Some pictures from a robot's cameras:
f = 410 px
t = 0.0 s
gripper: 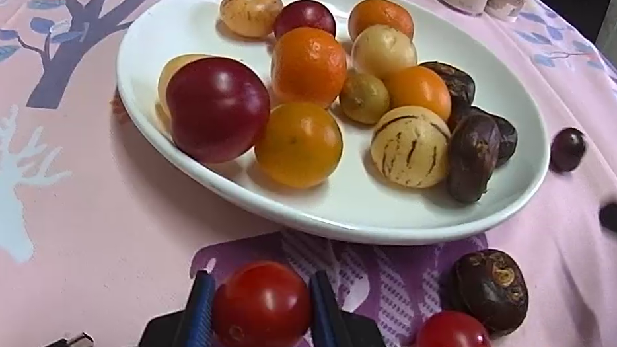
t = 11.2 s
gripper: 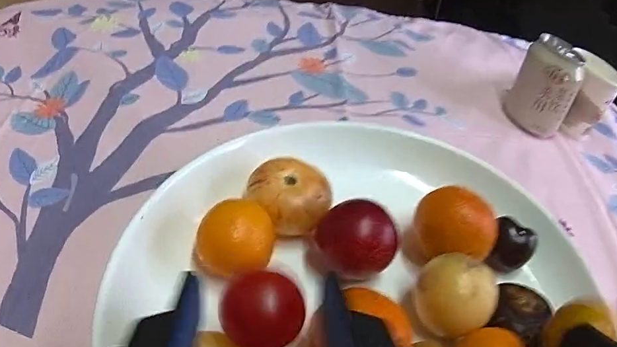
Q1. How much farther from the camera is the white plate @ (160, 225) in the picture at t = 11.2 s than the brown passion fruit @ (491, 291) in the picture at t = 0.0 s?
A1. 41 millimeters

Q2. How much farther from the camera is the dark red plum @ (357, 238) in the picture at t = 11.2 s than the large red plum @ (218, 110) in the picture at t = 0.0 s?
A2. 33 millimeters

